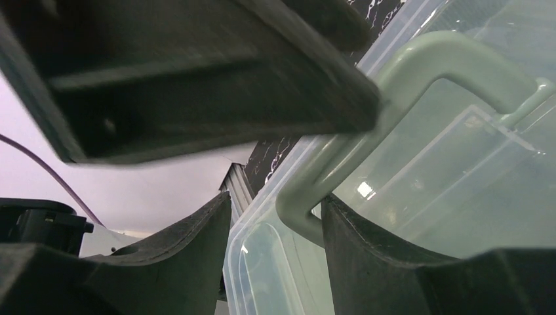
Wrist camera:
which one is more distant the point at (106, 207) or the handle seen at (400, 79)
point at (106, 207)

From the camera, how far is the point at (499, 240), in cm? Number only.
19.1

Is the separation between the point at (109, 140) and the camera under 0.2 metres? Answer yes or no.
Yes.

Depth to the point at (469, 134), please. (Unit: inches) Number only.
8.3

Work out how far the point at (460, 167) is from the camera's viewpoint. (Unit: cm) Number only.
21.6

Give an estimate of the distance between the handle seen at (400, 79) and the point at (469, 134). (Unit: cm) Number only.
13.9

